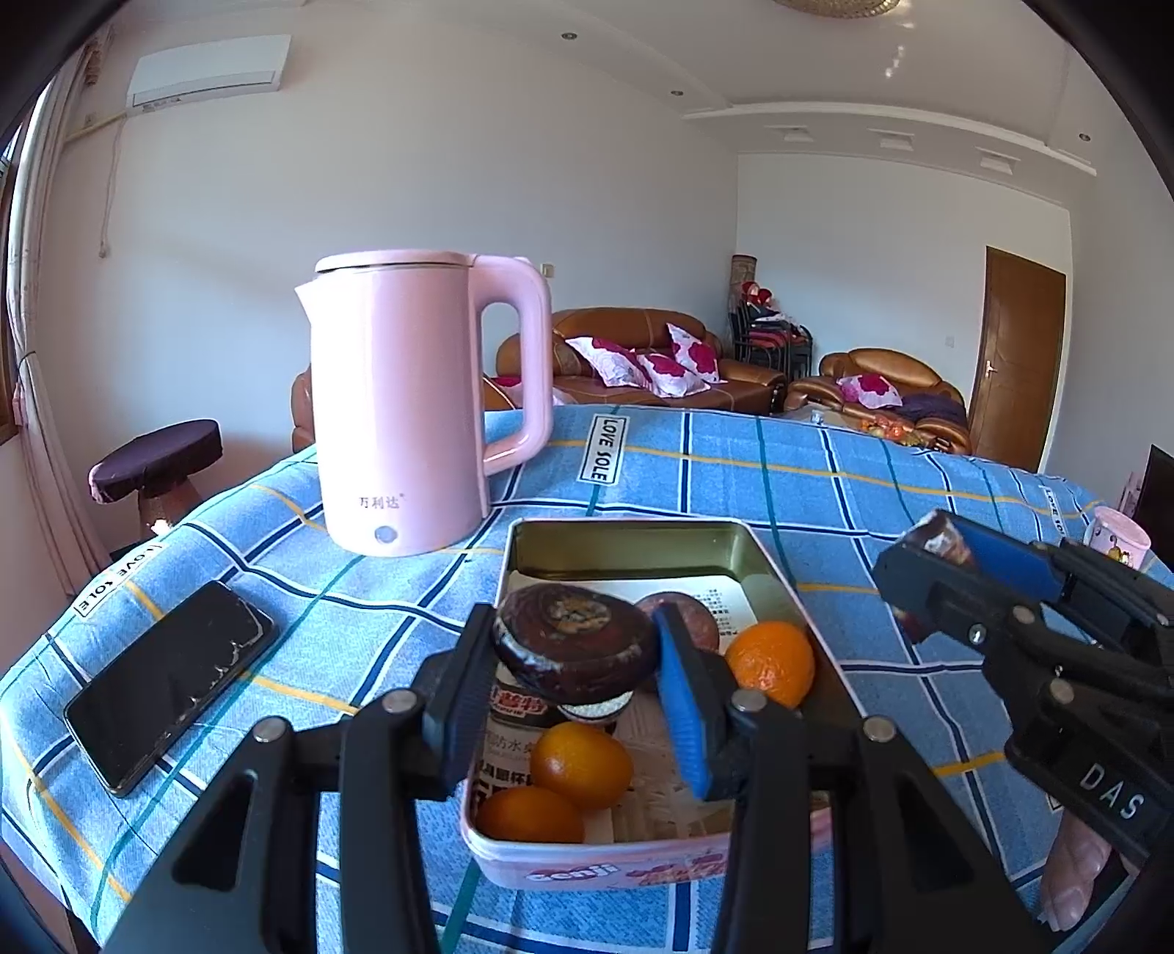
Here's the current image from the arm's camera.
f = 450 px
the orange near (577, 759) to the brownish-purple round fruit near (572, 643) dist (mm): 69
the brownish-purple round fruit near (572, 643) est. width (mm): 40
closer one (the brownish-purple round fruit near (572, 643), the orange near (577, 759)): brownish-purple round fruit
